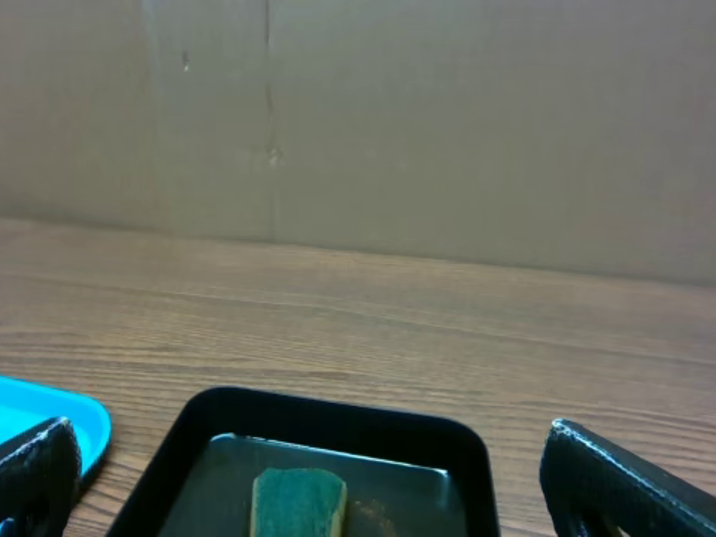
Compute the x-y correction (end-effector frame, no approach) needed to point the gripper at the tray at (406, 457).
2.5 inches right, 6.8 inches down.
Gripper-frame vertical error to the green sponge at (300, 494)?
6.0 inches down.
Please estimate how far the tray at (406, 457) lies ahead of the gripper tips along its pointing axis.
Roughly 6.5 inches.
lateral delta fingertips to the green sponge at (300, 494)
0.2 inches left.
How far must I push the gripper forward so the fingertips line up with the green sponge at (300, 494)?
Roughly 4.6 inches.
